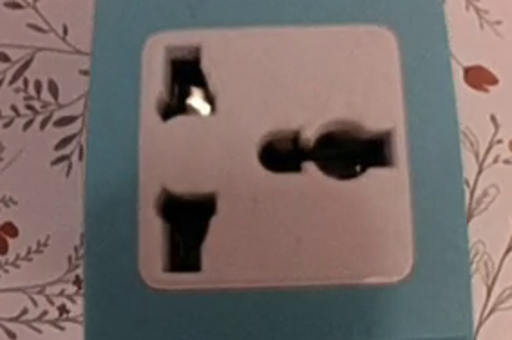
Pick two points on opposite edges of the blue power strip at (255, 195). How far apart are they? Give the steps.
Physical span: about 4.5 cm
Endpoints: (85, 195), (462, 195)
Span in pixels = 462 - 85 = 377 px
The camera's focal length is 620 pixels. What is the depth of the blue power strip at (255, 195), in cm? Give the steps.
Depth = focal length * physical span / span in pixels = 620 * 4.5 / 377 = 7.4 cm
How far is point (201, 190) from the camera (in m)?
0.069
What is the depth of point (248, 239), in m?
0.068
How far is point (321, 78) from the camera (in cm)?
7.2
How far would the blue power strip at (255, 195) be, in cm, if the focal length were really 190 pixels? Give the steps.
Depth = focal length * physical span / span in pixels = 190 * 4.5 / 377 = 2.3 cm
